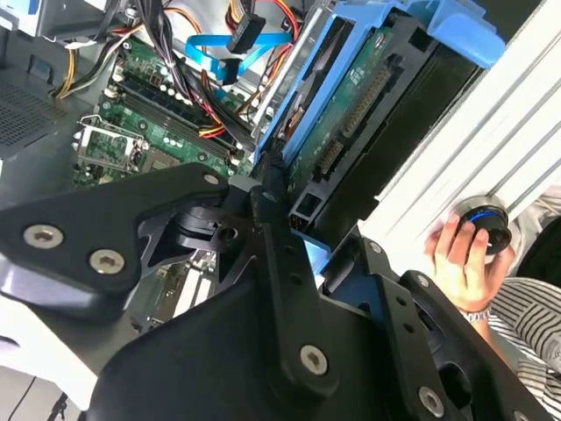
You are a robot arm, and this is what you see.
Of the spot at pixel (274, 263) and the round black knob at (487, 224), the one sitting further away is the round black knob at (487, 224).
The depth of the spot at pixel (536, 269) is 28.4 inches.
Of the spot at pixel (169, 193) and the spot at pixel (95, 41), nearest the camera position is the spot at pixel (169, 193).
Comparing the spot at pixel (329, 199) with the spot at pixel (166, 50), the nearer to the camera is the spot at pixel (329, 199).
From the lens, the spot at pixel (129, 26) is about 12.9 inches away.
